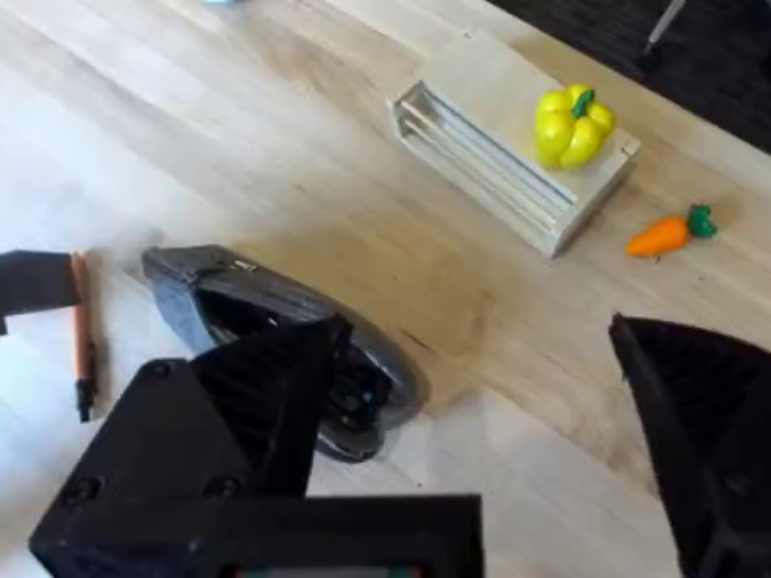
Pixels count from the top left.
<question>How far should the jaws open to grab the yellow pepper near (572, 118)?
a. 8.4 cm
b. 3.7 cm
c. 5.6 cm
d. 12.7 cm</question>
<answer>c</answer>
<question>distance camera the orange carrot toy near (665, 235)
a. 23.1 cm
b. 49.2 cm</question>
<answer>b</answer>
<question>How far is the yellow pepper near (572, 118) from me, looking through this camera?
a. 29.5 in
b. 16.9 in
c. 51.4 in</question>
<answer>b</answer>
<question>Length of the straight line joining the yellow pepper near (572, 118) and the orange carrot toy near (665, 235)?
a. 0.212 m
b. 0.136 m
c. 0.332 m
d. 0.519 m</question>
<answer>b</answer>
